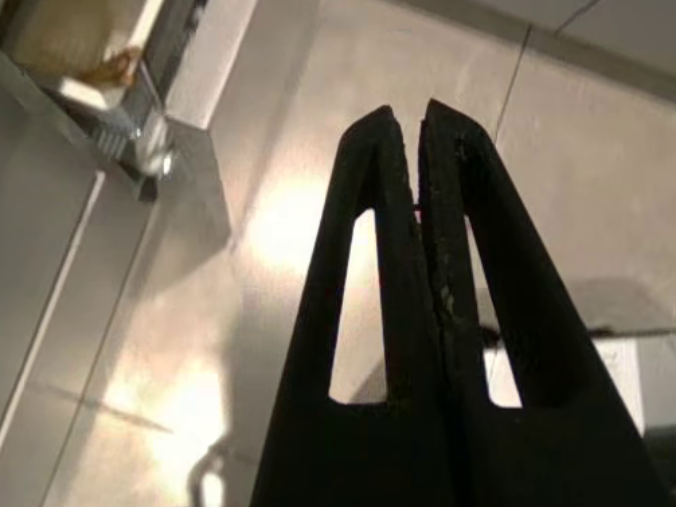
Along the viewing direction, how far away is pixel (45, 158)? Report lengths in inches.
22.6 inches
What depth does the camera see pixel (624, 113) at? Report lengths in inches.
45.9 inches
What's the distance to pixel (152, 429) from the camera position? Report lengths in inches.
43.0 inches
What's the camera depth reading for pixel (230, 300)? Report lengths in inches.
43.5 inches
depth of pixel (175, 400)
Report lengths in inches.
43.1 inches
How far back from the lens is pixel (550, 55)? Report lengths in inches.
45.4 inches
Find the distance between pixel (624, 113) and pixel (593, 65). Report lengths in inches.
3.0 inches
